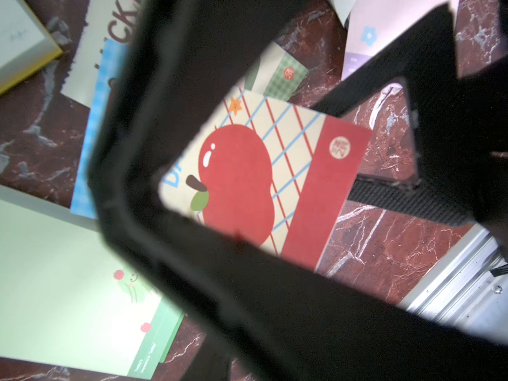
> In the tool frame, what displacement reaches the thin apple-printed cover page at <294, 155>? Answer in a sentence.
In the gripper's frame, the offset from the fingertips to the thin apple-printed cover page at <294, 155> is 1.2 cm right, 6.1 cm up and 2.1 cm forward.
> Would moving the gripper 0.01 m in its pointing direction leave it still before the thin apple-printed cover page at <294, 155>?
yes
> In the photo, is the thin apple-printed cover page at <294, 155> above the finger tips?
Yes.
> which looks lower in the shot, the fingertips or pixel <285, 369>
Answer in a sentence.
In the shot, pixel <285, 369> appears lower than the fingertips.
